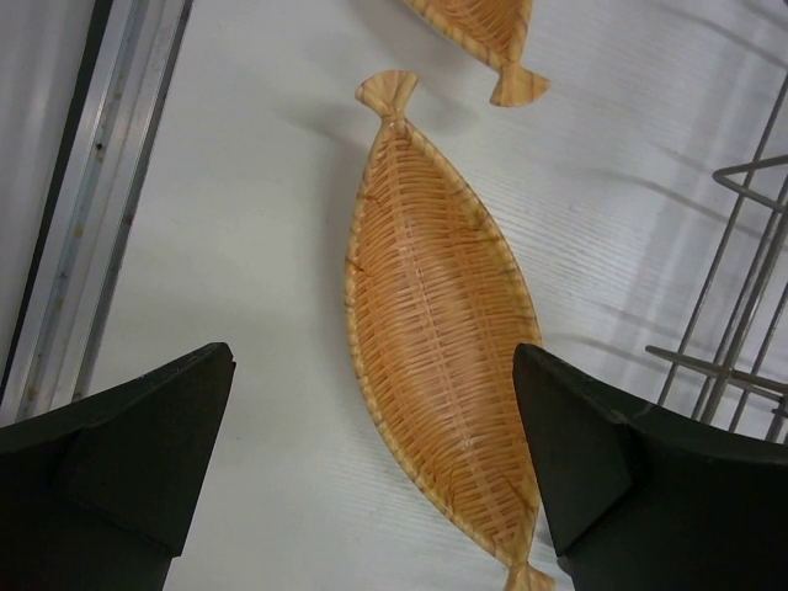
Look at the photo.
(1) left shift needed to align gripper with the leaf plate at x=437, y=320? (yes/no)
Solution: No
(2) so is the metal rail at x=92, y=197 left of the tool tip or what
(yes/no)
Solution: Yes
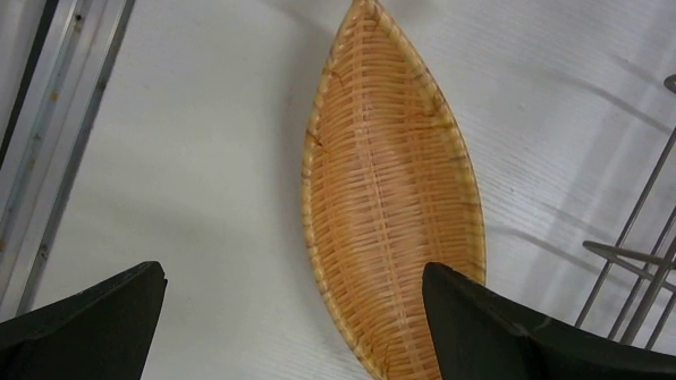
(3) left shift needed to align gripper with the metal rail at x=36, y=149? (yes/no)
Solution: Yes
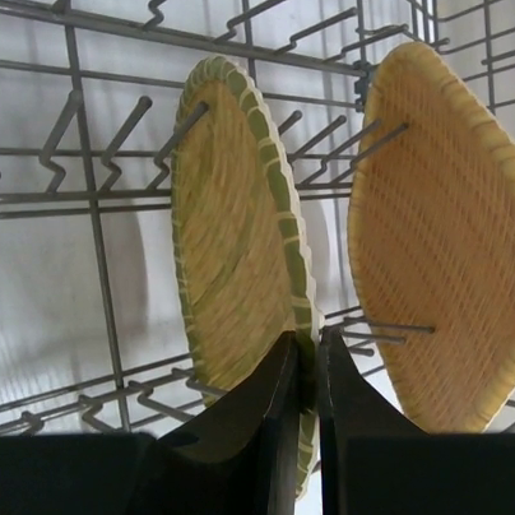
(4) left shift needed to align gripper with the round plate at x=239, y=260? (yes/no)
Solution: Yes
